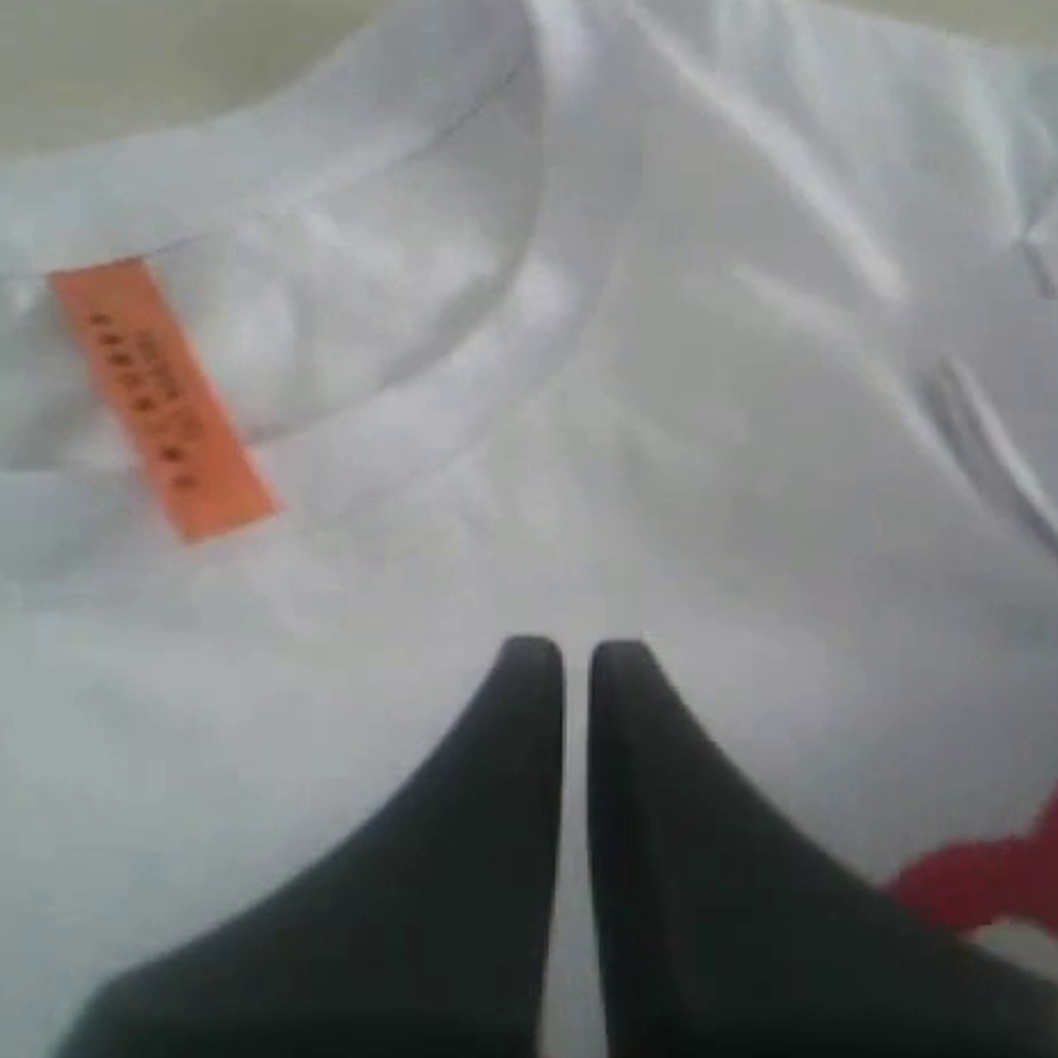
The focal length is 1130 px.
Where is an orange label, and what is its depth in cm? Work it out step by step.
Location: (161, 402)
Opposite edges: (117, 418), (204, 372)
Span in pixels = sqrt((204 - 117)**2 + (418 - 372)**2) = 98 px
Actual span ~ 1.4 cm
Depth = focal length * actual span / span in pixels = 1130 * 1.4 / 98 = 16.1 cm
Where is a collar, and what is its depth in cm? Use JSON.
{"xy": [446, 393], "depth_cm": 18.8}
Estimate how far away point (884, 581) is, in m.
0.20
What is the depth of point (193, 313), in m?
0.18
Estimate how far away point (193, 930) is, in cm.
14.4
